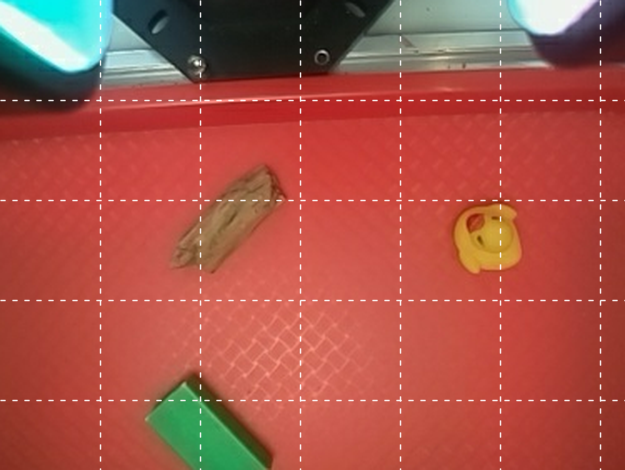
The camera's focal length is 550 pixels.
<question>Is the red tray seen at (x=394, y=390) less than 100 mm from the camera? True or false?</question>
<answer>False</answer>
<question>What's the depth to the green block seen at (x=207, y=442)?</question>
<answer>264 mm</answer>
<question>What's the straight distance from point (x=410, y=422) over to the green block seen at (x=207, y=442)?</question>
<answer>102 mm</answer>
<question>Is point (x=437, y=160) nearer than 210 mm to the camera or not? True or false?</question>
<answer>False</answer>
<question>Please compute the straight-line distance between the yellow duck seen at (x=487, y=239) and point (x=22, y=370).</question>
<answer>243 mm</answer>
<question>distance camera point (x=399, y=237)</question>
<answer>271 mm</answer>
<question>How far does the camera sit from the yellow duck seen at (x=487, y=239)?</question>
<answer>264 mm</answer>
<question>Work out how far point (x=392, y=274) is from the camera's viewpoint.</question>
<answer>271 mm</answer>
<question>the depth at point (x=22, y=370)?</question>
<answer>275 mm</answer>
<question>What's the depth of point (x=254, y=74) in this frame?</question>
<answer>258 mm</answer>
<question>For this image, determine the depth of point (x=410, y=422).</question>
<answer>273 mm</answer>
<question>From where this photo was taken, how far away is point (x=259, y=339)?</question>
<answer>273 mm</answer>
